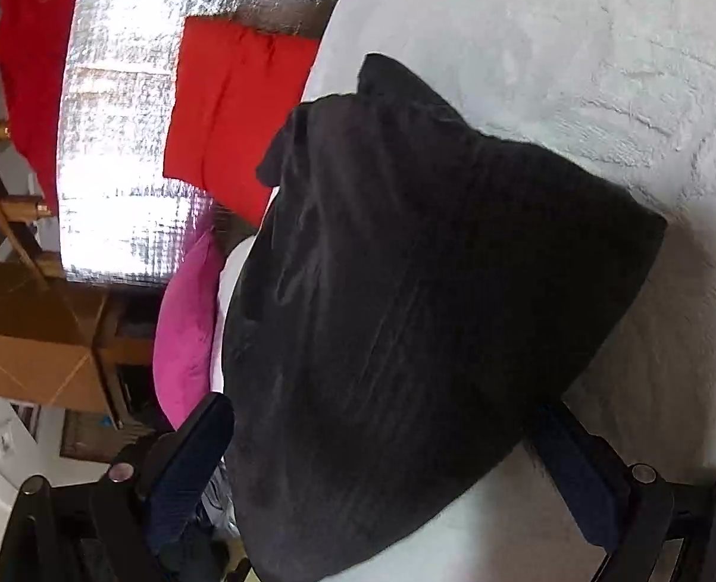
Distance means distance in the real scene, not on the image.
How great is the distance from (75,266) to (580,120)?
1.194m

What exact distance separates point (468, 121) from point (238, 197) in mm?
607

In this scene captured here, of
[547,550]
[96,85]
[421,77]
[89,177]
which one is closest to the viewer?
[547,550]

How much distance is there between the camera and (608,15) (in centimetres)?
7.4

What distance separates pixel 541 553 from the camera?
90mm

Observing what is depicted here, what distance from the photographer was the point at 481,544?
11.6 cm

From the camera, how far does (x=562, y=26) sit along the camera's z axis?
94mm

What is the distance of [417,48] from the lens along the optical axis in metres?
0.189

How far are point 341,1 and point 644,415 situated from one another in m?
0.530

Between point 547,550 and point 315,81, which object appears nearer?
point 547,550

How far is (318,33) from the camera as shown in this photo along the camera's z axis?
66.2cm

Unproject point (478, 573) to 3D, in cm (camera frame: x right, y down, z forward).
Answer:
(4.8, 11.8, 11.3)

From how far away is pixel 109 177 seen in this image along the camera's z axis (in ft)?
2.449

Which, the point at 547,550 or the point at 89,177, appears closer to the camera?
the point at 547,550

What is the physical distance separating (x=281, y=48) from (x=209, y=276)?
18.03 inches

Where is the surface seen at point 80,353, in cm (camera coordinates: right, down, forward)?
(-81.3, 18.3, 83.1)

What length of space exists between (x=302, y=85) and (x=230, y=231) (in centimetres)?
48.1

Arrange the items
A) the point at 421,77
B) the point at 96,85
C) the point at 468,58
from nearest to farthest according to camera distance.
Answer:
the point at 468,58 → the point at 421,77 → the point at 96,85

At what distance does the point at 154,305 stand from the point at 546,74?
1146 millimetres

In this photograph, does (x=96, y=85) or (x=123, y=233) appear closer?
(x=96, y=85)

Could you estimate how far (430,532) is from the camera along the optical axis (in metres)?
0.146

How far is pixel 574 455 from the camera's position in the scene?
7.2 centimetres

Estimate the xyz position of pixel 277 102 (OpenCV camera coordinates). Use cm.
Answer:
(-13.9, -31.7, 55.1)
